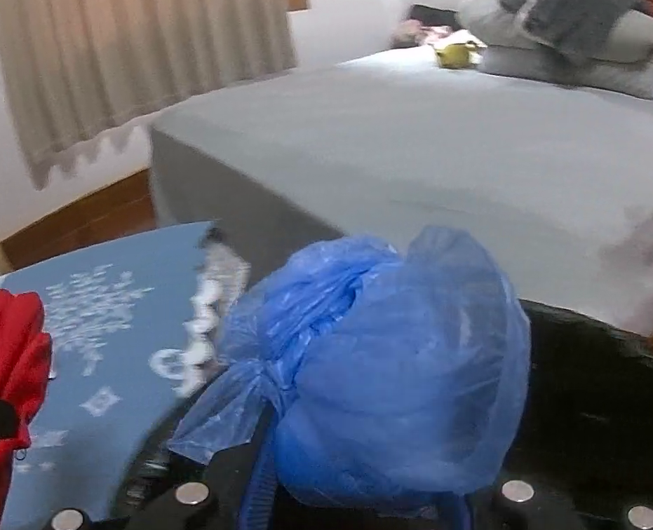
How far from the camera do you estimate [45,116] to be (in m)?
1.665

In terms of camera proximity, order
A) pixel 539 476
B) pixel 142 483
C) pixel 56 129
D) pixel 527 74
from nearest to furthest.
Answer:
1. pixel 142 483
2. pixel 539 476
3. pixel 527 74
4. pixel 56 129

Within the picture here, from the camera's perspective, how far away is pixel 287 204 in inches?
26.94

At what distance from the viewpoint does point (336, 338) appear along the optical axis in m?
0.098

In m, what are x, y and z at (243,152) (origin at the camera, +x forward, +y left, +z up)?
(0.915, 0.183, 0.248)

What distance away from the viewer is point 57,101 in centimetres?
165.1

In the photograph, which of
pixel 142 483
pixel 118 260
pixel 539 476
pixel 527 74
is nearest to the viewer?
pixel 142 483

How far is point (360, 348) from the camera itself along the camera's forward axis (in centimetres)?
9.1

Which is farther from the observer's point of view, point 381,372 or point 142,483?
point 142,483

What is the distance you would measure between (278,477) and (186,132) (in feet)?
4.323

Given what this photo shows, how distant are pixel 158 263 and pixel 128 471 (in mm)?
263

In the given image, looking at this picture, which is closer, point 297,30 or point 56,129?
point 56,129

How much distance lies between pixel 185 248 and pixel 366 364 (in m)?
0.392

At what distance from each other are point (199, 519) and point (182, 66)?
2.270 m

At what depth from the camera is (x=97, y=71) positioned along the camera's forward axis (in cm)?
172.3

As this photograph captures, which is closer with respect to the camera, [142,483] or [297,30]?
[142,483]

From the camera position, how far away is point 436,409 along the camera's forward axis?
78 mm

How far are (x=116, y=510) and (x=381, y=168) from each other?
57.1 centimetres

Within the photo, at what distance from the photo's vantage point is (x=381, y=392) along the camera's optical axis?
8.2cm

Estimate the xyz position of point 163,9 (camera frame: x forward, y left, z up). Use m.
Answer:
(1.757, 0.825, 1.281)

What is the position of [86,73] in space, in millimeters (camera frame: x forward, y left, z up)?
(1695, 1162, 939)

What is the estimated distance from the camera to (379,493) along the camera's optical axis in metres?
0.077

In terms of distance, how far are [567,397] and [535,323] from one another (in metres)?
0.053
